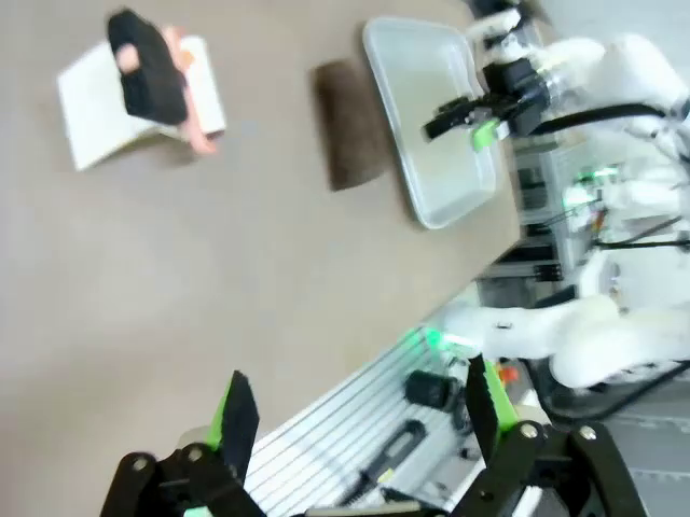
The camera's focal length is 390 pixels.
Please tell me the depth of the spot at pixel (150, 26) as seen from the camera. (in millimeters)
220 millimeters
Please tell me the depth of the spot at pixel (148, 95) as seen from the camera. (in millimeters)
207 millimeters
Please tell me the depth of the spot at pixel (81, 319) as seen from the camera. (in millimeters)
301 millimeters
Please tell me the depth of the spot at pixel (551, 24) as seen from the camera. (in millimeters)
2552 millimeters
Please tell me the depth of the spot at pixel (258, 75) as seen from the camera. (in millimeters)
422 millimeters
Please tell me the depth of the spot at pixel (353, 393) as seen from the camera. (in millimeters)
728 millimeters
